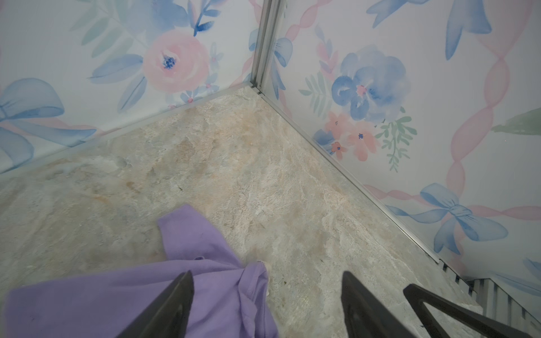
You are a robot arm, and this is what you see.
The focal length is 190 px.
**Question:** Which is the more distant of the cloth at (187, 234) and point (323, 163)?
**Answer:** Point (323, 163).

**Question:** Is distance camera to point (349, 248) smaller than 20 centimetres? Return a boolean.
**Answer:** False

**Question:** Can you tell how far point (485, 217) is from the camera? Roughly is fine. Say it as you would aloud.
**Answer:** Thirty-six centimetres.

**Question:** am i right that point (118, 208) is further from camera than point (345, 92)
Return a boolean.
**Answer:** False

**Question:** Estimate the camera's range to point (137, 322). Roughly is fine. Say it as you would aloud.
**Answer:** Six centimetres.

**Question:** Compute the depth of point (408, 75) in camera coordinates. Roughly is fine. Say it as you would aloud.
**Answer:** Thirty-four centimetres.

